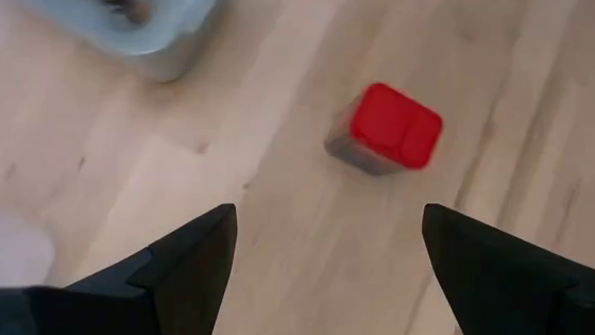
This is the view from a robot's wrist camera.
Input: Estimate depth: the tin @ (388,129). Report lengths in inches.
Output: 9.6in
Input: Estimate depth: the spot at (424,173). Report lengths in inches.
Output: 13.2in
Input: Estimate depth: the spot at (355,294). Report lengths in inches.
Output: 12.3in
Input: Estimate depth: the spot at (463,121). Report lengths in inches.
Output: 13.6in
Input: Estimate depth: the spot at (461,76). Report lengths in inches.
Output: 13.8in
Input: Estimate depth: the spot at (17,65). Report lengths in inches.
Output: 11.1in
